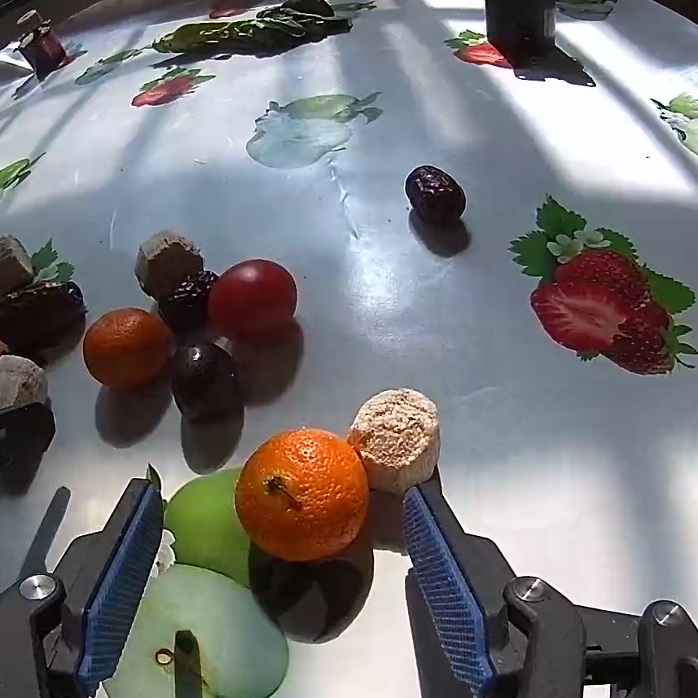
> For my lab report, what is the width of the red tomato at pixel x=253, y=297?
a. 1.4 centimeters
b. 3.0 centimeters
b.
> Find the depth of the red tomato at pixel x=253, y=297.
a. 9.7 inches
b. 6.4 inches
b.
